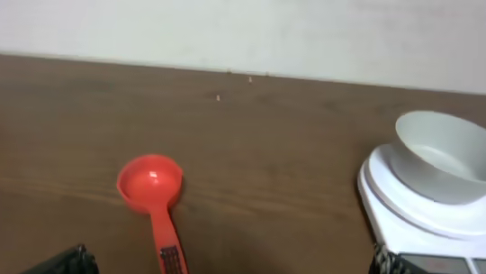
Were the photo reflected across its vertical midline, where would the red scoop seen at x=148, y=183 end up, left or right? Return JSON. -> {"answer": "right"}
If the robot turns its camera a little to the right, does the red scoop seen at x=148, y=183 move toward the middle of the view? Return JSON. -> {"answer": "no"}
